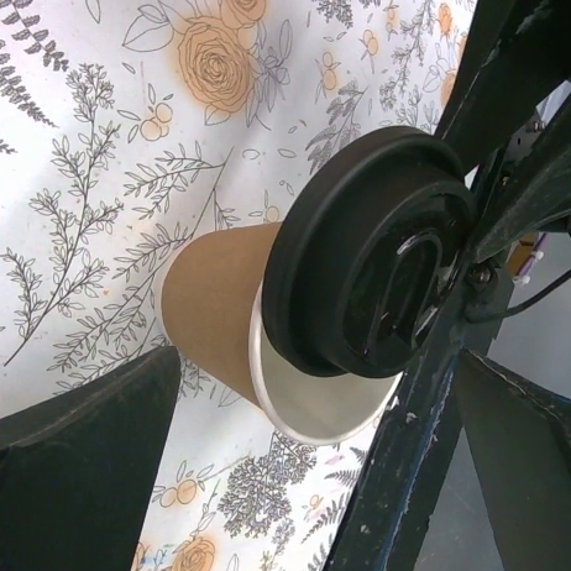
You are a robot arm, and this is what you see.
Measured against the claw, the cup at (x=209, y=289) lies left.
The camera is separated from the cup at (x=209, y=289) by 18cm.
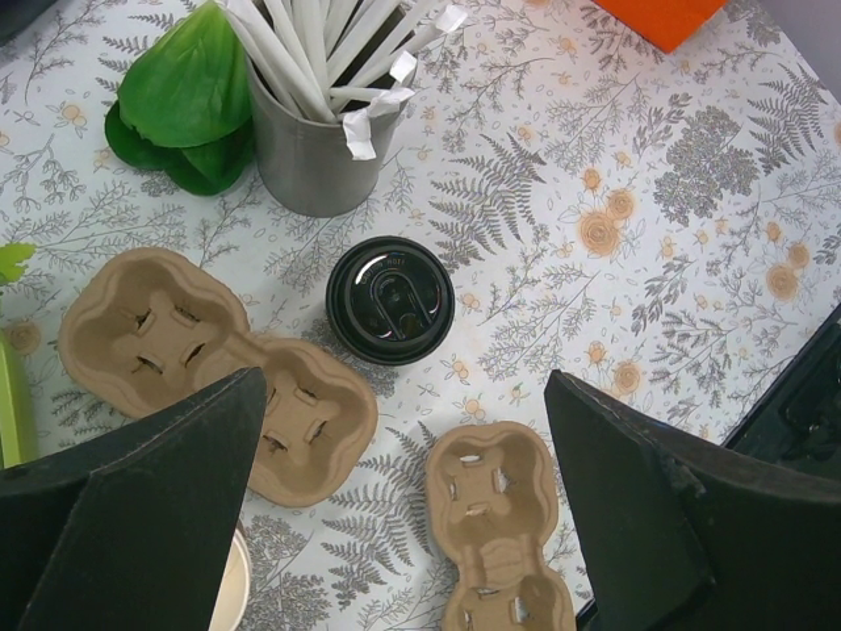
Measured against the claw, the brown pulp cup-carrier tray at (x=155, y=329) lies left.
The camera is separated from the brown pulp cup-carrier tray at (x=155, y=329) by 38cm.
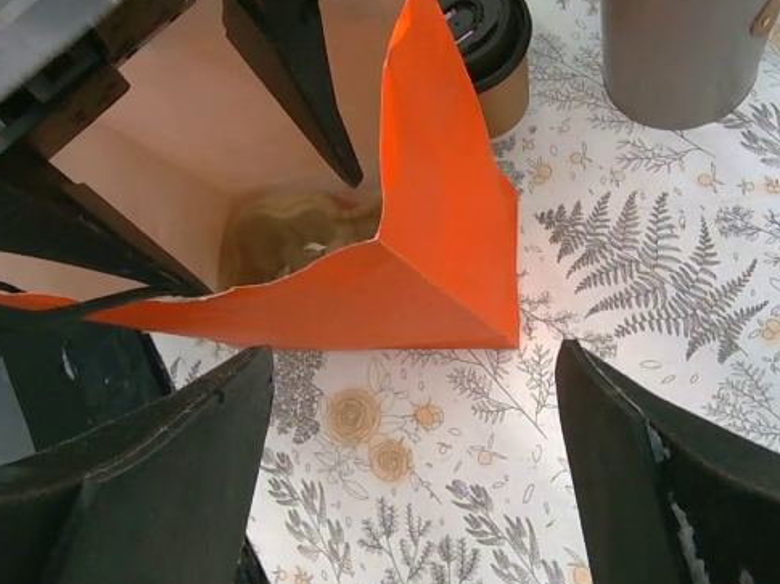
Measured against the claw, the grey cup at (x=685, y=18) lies right.
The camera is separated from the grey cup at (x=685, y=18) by 34cm.
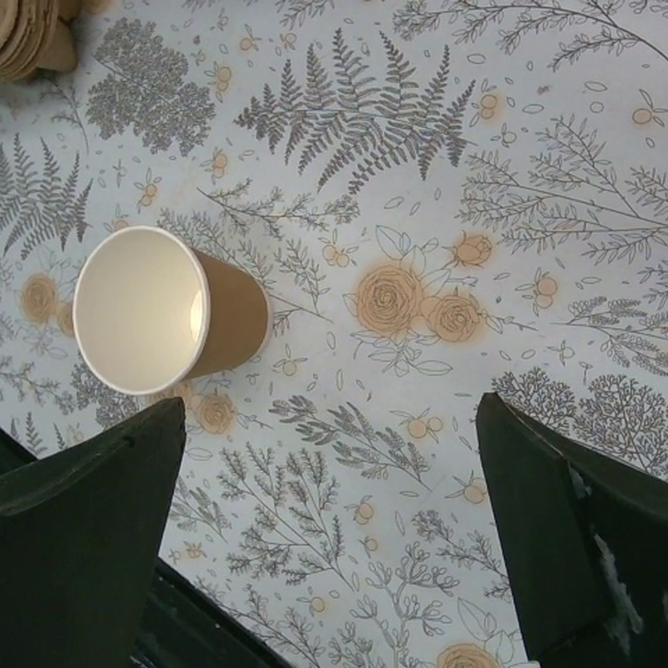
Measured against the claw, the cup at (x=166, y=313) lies left.
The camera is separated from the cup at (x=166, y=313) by 35cm.
